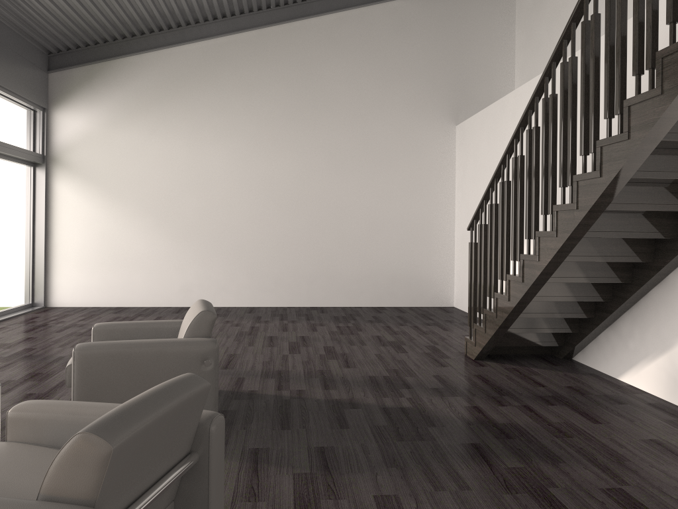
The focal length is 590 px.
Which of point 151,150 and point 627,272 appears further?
point 151,150

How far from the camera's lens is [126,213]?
926 centimetres

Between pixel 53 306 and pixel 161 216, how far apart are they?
7.13 feet

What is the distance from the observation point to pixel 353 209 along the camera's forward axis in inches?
378

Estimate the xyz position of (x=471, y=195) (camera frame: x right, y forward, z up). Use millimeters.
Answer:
(2014, 8899, 554)

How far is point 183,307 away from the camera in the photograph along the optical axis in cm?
931

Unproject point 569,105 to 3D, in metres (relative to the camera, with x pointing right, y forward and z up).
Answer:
(1.49, 3.81, 0.82)

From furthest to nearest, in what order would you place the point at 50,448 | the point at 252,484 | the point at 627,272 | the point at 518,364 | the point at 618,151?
the point at 518,364 > the point at 627,272 > the point at 618,151 > the point at 252,484 > the point at 50,448

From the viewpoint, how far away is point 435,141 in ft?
31.9

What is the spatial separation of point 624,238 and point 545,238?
2.15 feet

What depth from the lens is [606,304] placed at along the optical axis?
4940mm

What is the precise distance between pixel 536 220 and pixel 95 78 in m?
7.57

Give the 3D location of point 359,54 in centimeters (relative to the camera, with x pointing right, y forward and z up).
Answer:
(33, 960, 291)

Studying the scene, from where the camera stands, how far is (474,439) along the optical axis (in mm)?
3470

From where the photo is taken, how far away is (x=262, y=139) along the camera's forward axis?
9.45 meters

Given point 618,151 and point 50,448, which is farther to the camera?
point 618,151

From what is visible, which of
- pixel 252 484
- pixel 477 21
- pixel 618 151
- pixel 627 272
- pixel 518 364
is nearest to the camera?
pixel 252 484

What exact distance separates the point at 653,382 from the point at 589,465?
5.79ft

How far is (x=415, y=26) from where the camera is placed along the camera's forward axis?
31.8 feet

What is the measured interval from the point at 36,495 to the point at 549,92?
5.98 metres

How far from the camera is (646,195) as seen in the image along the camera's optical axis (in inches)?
147

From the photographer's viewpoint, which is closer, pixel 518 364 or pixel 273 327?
pixel 518 364

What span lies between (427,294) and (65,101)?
6530 mm
